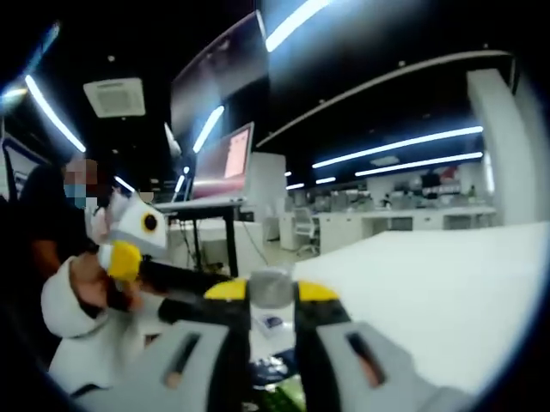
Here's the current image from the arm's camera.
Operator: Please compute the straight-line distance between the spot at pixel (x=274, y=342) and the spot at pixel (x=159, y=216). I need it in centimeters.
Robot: 21.9 cm
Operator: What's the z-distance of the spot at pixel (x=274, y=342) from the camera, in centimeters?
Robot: 16.5 cm
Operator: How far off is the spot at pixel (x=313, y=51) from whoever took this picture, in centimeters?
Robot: 165.7 cm
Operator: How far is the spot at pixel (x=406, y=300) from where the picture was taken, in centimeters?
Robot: 19.5 cm
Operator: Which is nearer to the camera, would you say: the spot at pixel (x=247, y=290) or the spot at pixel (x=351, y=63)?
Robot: The spot at pixel (x=247, y=290)
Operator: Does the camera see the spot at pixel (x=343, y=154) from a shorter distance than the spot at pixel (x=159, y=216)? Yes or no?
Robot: No
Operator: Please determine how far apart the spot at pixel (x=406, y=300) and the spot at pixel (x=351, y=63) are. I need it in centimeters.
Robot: 274.4 cm
